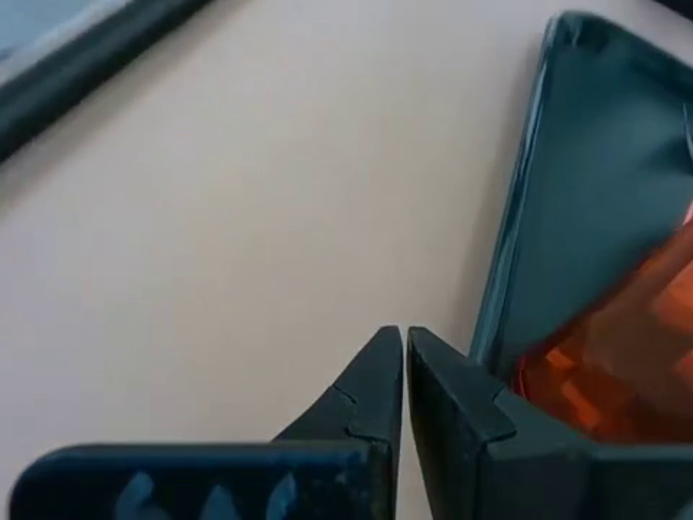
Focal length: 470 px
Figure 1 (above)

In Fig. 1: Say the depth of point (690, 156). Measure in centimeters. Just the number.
35.2
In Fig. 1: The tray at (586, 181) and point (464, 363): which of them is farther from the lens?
tray at (586, 181)
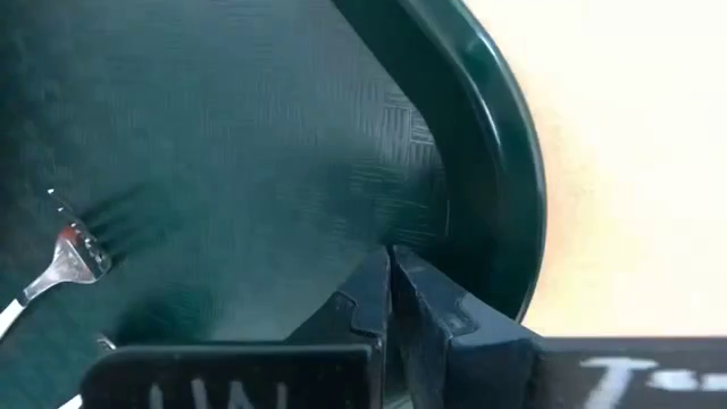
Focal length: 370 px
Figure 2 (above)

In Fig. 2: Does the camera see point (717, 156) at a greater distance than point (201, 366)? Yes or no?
Yes
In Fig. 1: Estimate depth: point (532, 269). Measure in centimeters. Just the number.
25.9
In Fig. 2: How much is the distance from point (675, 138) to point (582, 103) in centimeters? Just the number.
2.3
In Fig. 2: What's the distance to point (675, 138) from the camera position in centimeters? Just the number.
9.1
